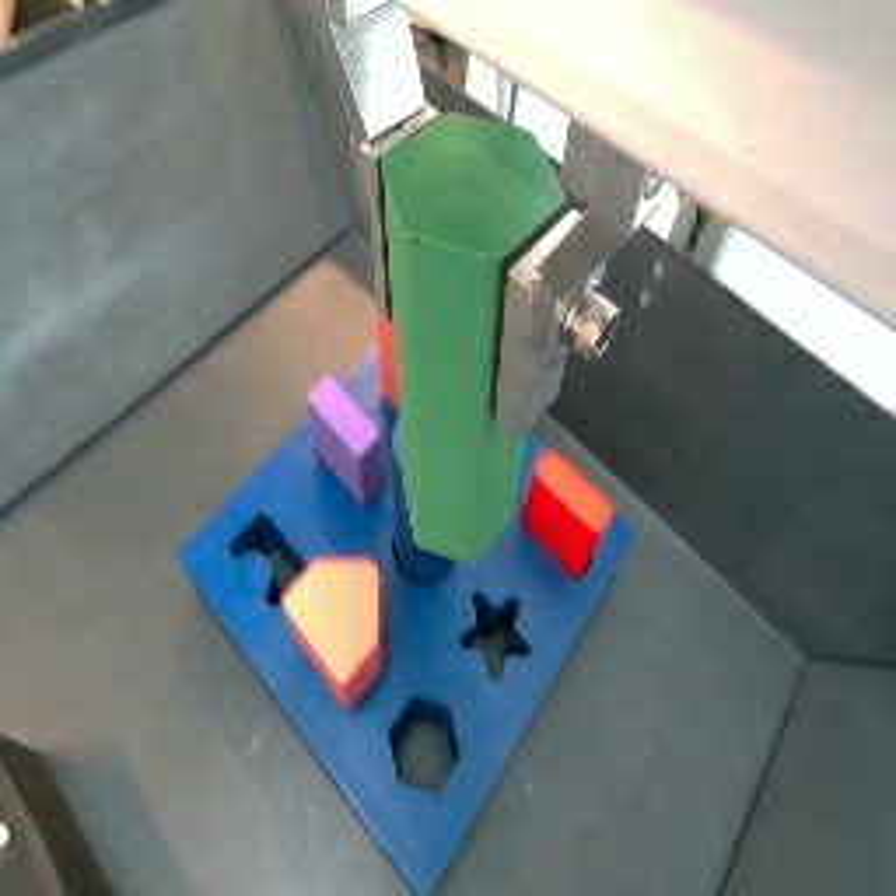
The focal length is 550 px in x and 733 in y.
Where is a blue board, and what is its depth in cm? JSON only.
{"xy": [428, 673], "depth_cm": 34.5}
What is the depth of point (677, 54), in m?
0.07
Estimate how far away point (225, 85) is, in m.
0.50
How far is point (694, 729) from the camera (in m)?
0.39
